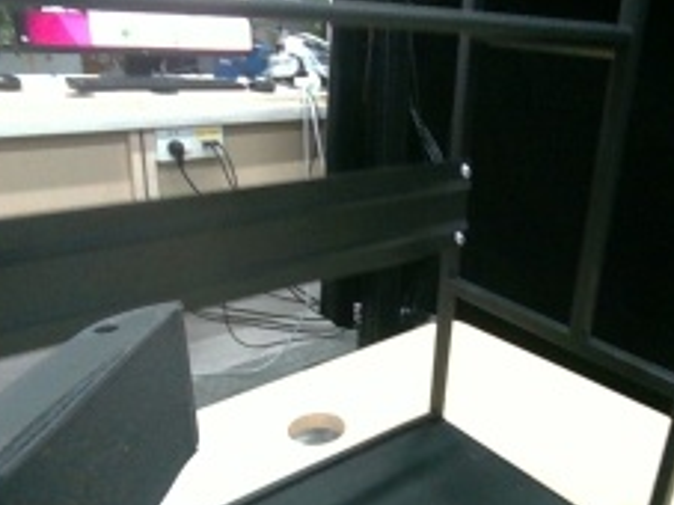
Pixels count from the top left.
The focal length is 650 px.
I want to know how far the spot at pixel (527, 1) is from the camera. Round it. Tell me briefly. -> Around 1.3 metres.
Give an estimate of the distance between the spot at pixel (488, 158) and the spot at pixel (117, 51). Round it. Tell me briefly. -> Around 1.1 metres, point to point.
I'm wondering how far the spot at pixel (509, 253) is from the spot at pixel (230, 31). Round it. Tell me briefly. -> Close to 1.1 metres.
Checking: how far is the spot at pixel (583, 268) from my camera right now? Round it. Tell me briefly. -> I'd estimate 0.4 metres.
